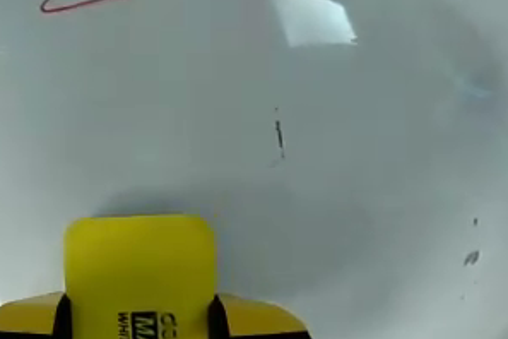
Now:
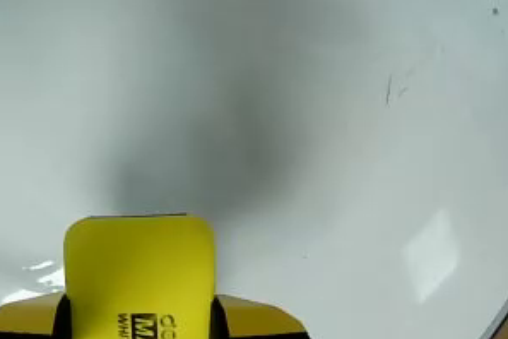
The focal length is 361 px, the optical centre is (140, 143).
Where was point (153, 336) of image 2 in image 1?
moved
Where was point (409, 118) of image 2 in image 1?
out of view
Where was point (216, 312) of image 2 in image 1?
on the gripper
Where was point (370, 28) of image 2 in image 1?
hidden
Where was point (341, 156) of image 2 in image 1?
out of view
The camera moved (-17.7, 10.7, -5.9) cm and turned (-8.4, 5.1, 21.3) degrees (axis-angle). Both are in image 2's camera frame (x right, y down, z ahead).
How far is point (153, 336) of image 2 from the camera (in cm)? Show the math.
Same point in image 1: it moved, so can't triangulate
Depth by eye ≈ 10.0 cm
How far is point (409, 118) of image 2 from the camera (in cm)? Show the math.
Same point in image 1: out of view, so can't triangulate
Depth by eye ≈ 19.4 cm
